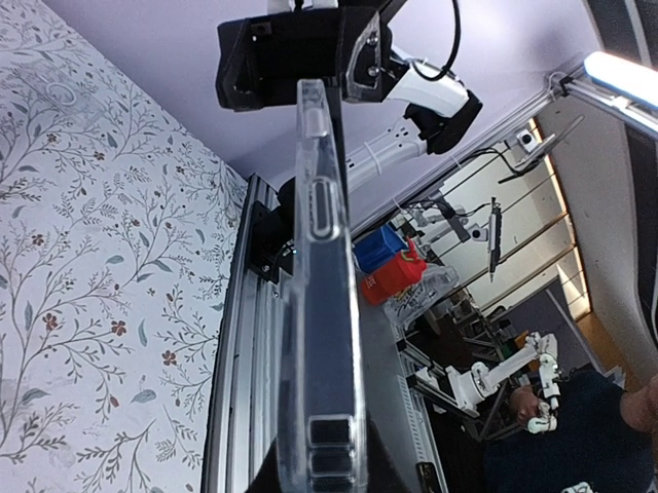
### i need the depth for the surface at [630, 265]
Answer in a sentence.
The camera sees the surface at [630, 265] at a depth of 312.6 cm.

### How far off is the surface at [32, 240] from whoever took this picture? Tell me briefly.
The surface at [32, 240] sits 26.0 cm from the camera.

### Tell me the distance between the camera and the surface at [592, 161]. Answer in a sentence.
In camera coordinates, the surface at [592, 161] has a depth of 297.7 cm.

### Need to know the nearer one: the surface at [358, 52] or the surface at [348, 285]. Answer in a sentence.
Looking at the surface at [358, 52] and the surface at [348, 285], what sits nearer the lens is the surface at [348, 285].

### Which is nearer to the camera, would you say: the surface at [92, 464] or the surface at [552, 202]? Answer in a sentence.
Between the surface at [92, 464] and the surface at [552, 202], the one more in the foreground is the surface at [92, 464].

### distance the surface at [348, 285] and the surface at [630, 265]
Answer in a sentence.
In the real scene, the surface at [348, 285] and the surface at [630, 265] are separated by 479.2 cm, point to point.

